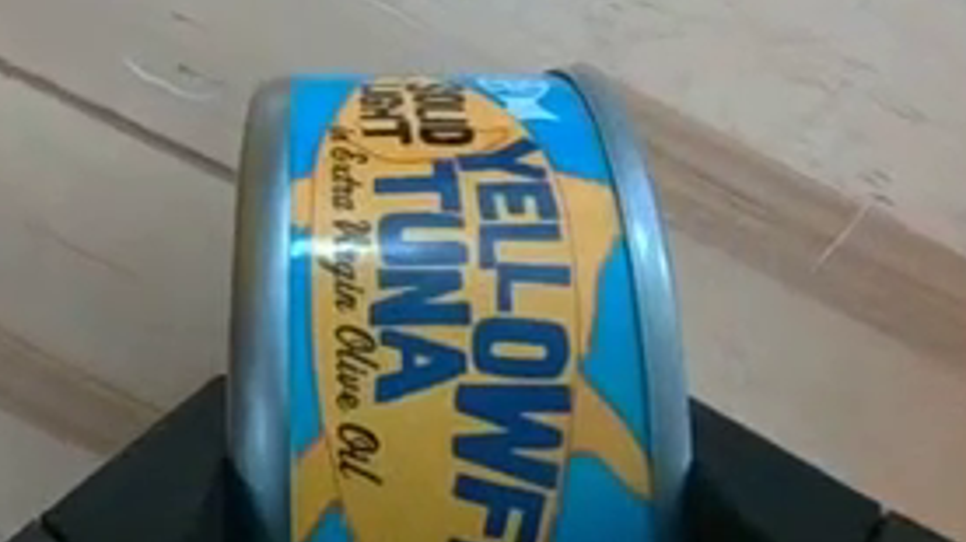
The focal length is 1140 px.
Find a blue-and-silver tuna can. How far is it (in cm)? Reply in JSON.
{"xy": [460, 393], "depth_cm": 8.2}
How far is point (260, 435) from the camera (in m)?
0.08
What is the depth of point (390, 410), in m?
0.08
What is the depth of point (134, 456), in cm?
8.5
